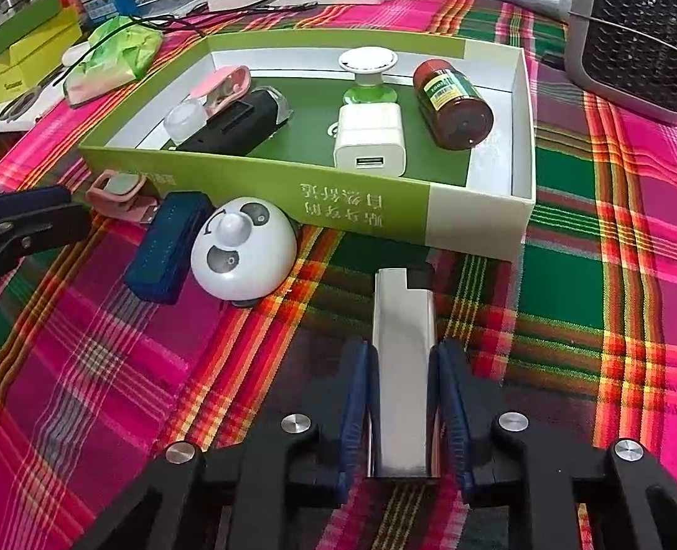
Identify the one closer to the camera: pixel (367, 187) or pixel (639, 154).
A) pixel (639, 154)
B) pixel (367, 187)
B
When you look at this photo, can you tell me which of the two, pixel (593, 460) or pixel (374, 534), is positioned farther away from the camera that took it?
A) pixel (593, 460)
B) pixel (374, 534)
B
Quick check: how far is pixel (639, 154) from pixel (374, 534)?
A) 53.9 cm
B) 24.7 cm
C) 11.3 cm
B
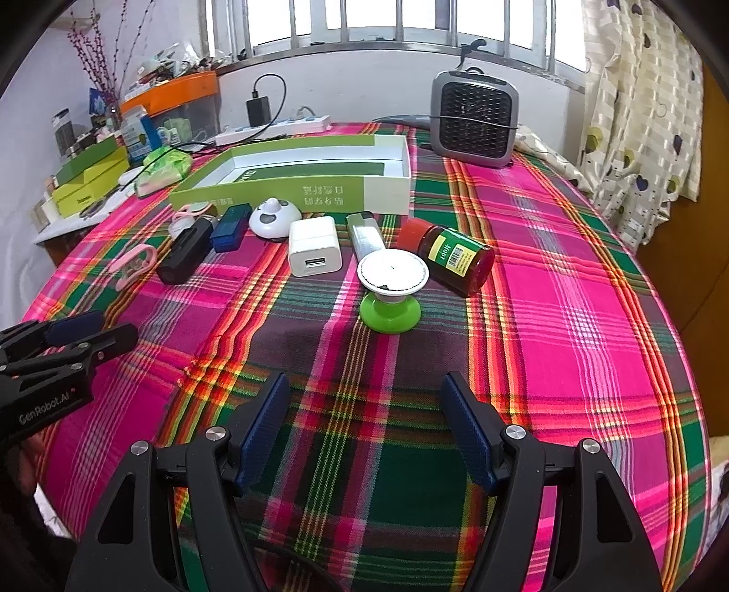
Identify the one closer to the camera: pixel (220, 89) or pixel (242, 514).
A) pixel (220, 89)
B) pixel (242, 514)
B
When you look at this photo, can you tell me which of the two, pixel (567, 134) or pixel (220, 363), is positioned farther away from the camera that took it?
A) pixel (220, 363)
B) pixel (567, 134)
B
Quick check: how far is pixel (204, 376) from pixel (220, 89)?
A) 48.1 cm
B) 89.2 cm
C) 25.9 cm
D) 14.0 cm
B
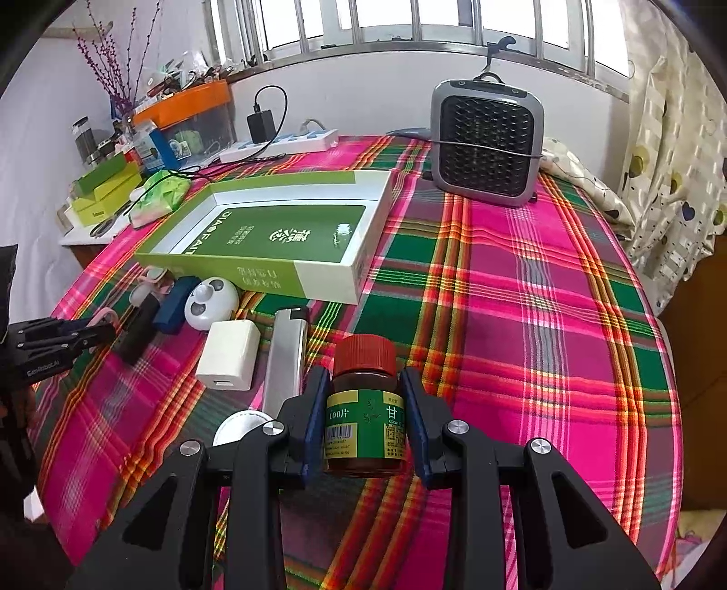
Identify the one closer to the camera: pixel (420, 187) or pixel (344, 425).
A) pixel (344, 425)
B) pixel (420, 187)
A
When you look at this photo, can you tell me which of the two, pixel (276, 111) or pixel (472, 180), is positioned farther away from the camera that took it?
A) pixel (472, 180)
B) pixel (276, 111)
B
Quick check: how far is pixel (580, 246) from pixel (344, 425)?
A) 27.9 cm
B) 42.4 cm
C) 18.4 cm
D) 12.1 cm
A
